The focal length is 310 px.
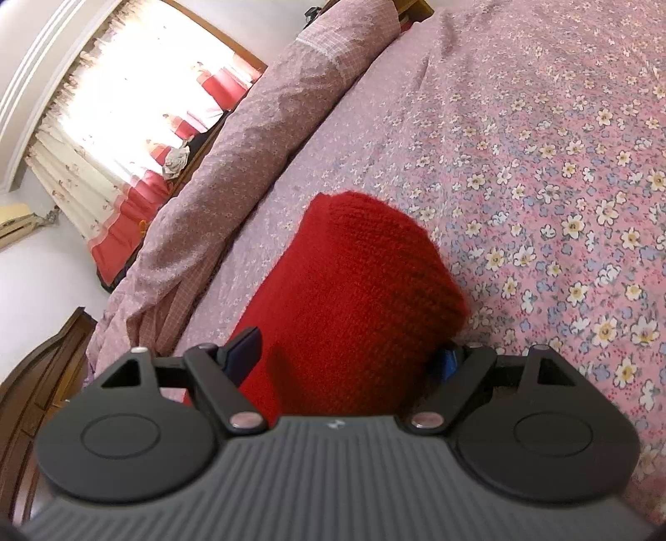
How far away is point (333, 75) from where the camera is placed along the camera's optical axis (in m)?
0.59

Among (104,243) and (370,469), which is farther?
(104,243)

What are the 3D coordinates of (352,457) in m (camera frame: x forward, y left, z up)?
(0.046, -0.003, -0.036)

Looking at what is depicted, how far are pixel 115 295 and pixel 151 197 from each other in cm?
161.5

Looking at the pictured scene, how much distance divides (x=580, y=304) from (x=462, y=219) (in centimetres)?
8.6

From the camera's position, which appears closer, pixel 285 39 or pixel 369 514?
pixel 369 514

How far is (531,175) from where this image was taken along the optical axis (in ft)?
0.45

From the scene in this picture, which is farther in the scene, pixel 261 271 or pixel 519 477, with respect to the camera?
pixel 261 271

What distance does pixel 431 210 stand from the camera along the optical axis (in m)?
0.19

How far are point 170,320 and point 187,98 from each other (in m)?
2.31

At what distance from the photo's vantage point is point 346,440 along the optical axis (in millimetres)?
51

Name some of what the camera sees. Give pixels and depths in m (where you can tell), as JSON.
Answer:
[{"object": "duvet ridge", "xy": [249, 145], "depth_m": 0.575}, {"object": "bright curtained window", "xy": [124, 104]}, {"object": "red garment", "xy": [366, 283]}]

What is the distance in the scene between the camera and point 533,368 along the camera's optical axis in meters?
0.07

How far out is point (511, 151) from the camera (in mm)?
155

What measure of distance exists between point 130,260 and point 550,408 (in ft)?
8.95

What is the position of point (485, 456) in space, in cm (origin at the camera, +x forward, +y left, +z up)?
(4.2, -2.6, -3.6)

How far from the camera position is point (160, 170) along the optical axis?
7.776ft

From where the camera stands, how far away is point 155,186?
2323 millimetres
